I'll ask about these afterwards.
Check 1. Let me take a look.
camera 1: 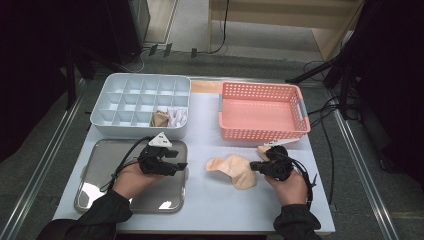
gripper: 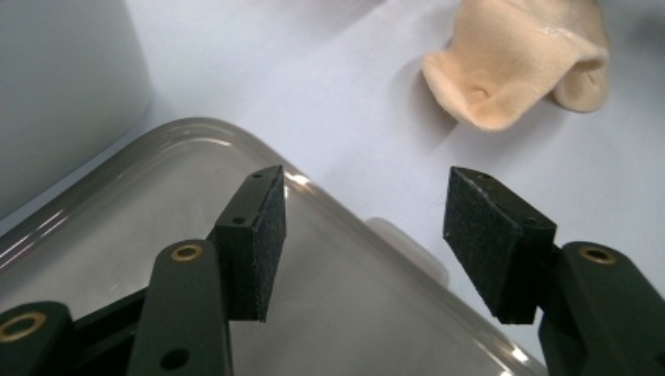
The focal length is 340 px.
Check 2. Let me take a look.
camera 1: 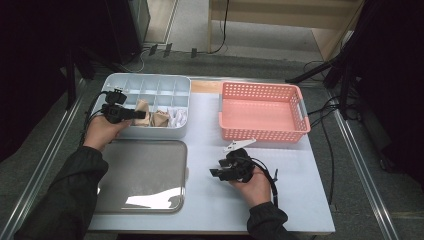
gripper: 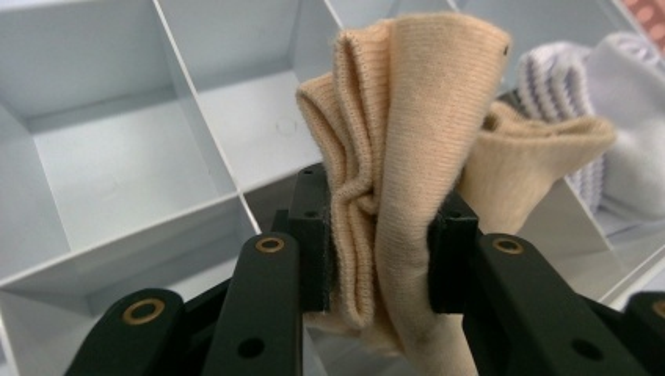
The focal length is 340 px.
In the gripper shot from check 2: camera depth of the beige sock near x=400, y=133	69 millimeters
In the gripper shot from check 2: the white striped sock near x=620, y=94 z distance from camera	134 millimeters
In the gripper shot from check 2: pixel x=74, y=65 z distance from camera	128 millimeters
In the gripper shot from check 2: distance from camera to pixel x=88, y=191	138 millimeters
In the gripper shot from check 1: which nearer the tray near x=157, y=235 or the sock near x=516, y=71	the tray
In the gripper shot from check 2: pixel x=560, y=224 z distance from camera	147 millimeters
